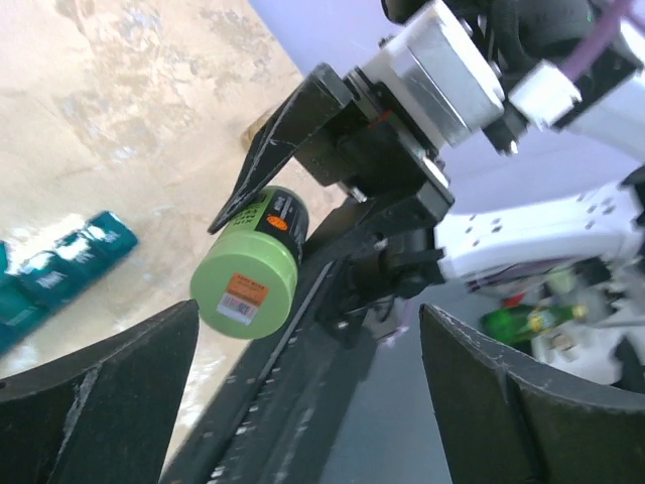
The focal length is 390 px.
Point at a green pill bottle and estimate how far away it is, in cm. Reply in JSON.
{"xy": [243, 284], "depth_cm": 18.6}
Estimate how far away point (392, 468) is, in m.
0.493
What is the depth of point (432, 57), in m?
0.139
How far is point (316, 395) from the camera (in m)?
0.450
